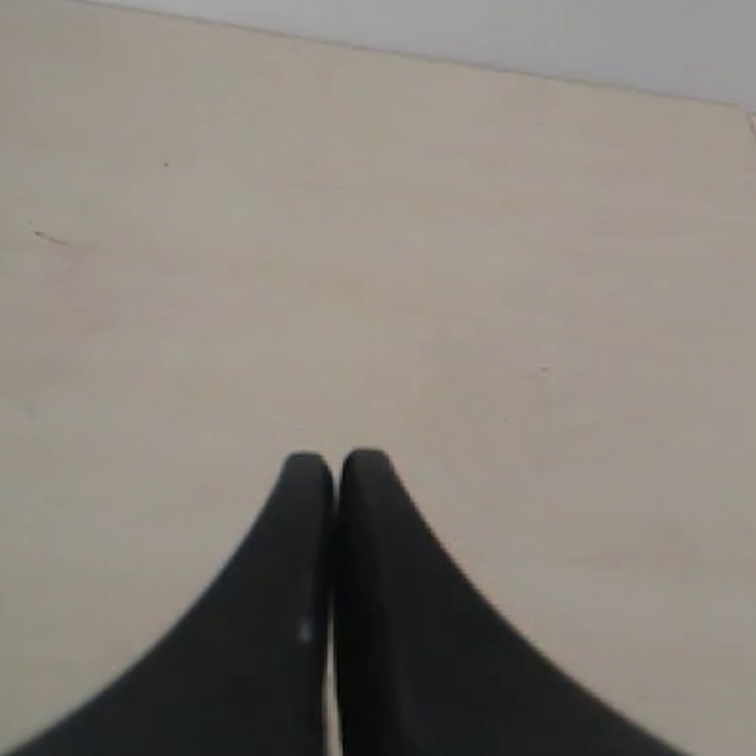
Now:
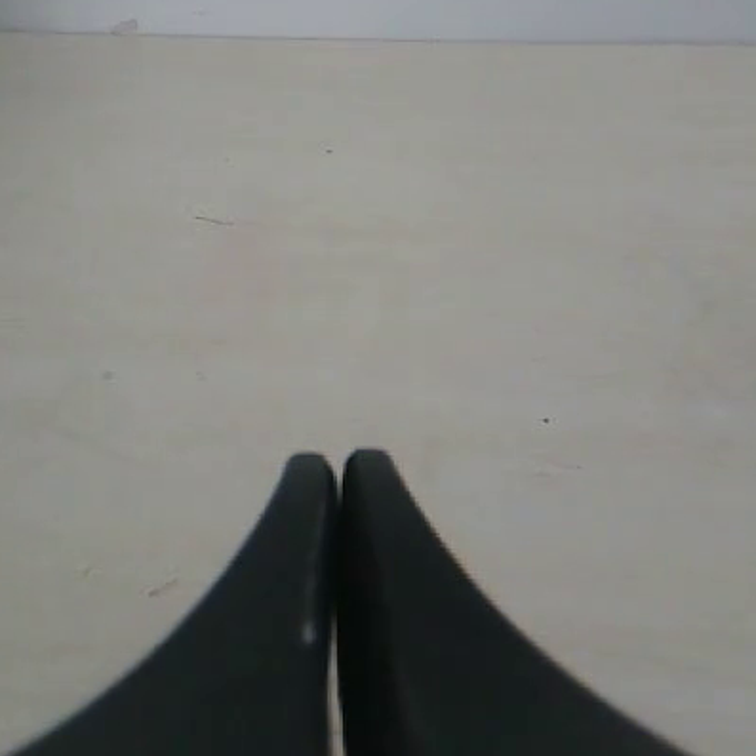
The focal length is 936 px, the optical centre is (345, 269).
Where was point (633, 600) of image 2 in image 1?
hidden
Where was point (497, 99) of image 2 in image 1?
[326, 116]
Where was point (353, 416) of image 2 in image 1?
[154, 457]
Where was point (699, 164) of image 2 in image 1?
[481, 213]
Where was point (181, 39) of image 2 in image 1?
out of view
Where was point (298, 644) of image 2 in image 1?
on the gripper
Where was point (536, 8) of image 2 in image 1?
[374, 20]
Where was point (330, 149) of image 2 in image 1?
[167, 161]
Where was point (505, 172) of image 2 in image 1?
[319, 205]
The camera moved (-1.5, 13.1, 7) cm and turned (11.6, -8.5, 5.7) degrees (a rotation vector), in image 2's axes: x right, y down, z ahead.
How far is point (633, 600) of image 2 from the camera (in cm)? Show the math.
In image 1: hidden, so can't triangulate
Estimated depth ≈ 30.2 cm
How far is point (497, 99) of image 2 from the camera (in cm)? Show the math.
In image 1: (326, 116)
Lens distortion: small
Corrected for the turn = (326, 116) rotated by (-11.6, 8.5, -5.7) degrees = (459, 302)
Shift in y = 302 - 99 = 203 px
Pixels from centre = 302 - 269 = 33 px
Depth = (focal length × move down - pixels from centre × move ahead) / shift = (936 × 13.1 - 33 × 7) / 203 = (12261.6 - 231) / 203 = 12030.6 / 203 = 59.3 cm
